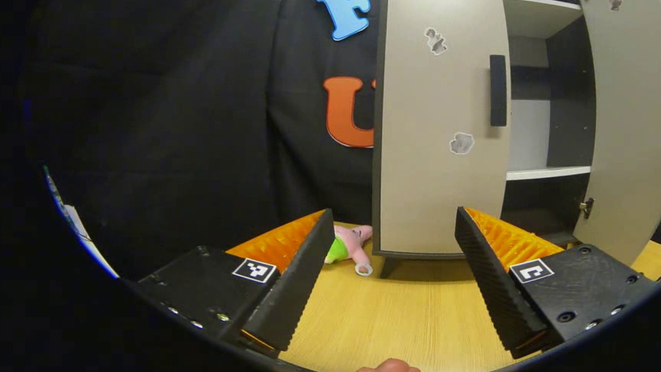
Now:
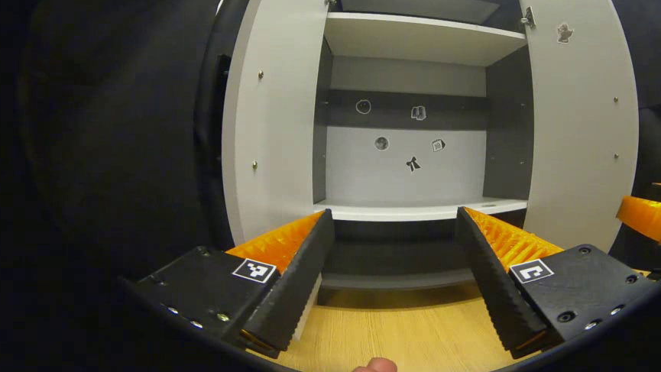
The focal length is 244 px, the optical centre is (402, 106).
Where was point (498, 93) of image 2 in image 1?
[559, 63]
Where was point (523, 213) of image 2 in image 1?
[587, 178]
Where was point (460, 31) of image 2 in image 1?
[521, 4]
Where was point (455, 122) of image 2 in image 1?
[520, 94]
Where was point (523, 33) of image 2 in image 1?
[578, 4]
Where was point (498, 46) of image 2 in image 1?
[555, 17]
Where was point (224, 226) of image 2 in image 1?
[291, 201]
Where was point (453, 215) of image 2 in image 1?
[522, 177]
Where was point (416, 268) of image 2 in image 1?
hidden
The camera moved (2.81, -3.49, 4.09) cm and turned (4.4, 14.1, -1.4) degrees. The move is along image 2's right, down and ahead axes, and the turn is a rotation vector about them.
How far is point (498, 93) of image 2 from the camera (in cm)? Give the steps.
Same point in image 1: (559, 63)
Lens distortion: too large to triangulate
Estimated depth ≈ 63.5 cm
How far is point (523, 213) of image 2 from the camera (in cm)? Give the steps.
Same point in image 1: (587, 178)
Lens distortion: too large to triangulate
Estimated depth ≈ 45.1 cm
